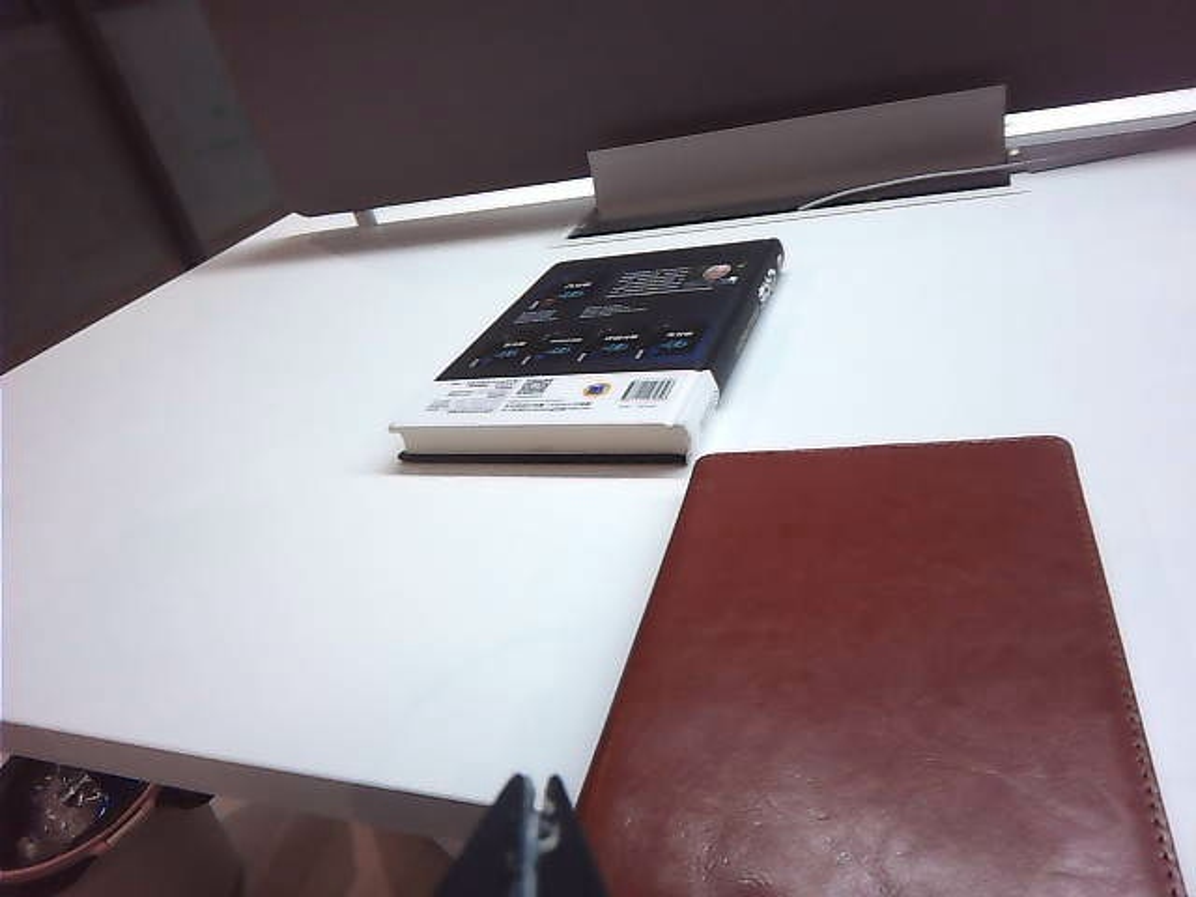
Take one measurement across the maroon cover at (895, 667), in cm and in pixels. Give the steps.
Physical size ≈ 14.4 cm
Opposite edges: (626, 667), (1125, 667)
Size in pixels = 1125 − 626 = 499 px
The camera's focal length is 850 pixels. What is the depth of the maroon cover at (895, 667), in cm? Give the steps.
Distance = focal length × physical size ÷ size in pixels = 850 × 14.4 ÷ 499 = 24.5 cm
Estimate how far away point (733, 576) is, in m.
0.305
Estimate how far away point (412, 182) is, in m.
0.946
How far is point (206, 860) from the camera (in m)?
1.080
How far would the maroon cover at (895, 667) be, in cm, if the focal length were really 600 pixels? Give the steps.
Distance = focal length × physical size ÷ size in pixels = 600 × 14.4 ÷ 499 = 17.3 cm
